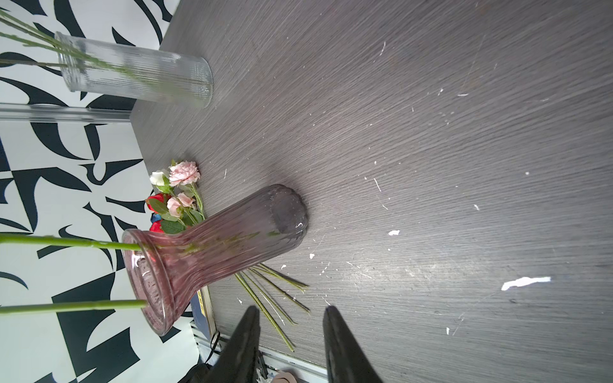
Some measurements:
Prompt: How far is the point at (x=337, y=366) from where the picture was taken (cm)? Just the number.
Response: 6.9

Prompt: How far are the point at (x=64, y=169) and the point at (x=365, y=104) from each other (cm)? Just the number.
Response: 85.2

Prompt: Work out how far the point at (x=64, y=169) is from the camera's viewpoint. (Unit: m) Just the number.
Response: 0.634

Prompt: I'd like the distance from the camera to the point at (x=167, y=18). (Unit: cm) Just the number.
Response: 49.4

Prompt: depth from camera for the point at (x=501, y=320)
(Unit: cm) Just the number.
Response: 20.8

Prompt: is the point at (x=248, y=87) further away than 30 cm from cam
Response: Yes.

